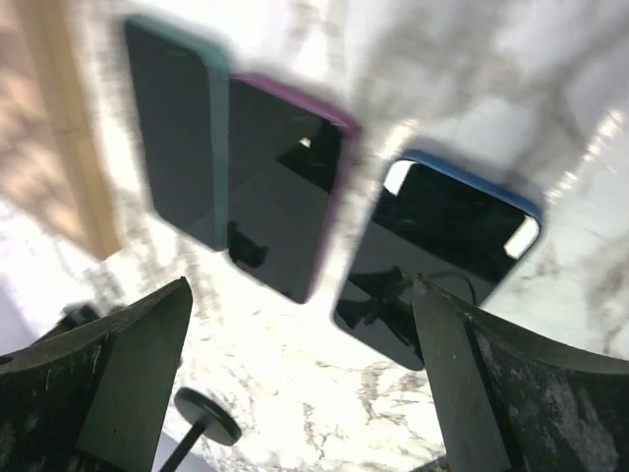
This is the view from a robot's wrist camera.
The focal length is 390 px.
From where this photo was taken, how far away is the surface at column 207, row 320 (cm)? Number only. 37.8
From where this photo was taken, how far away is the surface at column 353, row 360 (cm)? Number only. 29.6
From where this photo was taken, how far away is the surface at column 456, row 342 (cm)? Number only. 10.2
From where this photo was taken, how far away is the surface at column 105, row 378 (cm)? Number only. 9.0
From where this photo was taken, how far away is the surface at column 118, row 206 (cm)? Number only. 33.0
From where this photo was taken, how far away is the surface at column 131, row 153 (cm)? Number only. 27.6
